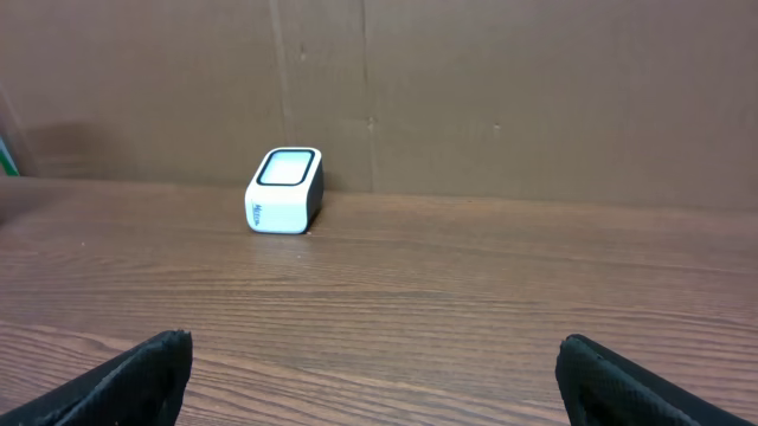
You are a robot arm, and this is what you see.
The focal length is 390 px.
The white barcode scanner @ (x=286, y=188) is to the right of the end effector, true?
no

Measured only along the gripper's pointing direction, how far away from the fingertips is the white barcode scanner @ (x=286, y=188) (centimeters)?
41 cm

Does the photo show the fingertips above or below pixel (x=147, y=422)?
above

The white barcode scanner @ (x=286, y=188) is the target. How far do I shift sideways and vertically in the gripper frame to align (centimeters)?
12 cm to the left; 11 cm down

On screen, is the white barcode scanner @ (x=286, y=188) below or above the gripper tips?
above

